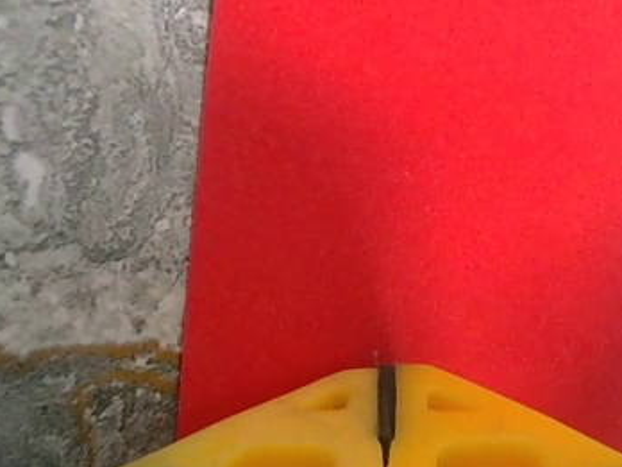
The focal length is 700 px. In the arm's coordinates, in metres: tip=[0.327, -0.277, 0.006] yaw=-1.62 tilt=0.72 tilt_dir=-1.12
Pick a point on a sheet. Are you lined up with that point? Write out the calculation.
Sheet: at (462, 72)
Going straight down, the gripper lands at: (373, 403)
Offset right in the picture ≈ 0.014 m
Offset up in the picture ≈ 0.045 m
Picture right, in the arm's axes = (cos(yaw), sin(yaw)) = (cos(-1.62), sin(-1.62)) = (-0.049, -0.999)
Picture up, in the arm's axes = (-sin(yaw), cos(yaw)) = (0.999, -0.049)
Move = offset right · picture right + offset up · picture up = 0.014 · (-0.049, -0.999) + 0.045 · (0.999, -0.049) = (0.044, -0.016) m
New position = tip + move = (0.327, -0.277) + (0.044, -0.016) = (0.371, -0.293) m
Length of the move = √(0.044² + (-0.016)²) = 0.047 m
Lined up (within 0.02 m)? 0.047 ≥ 0.02, so no
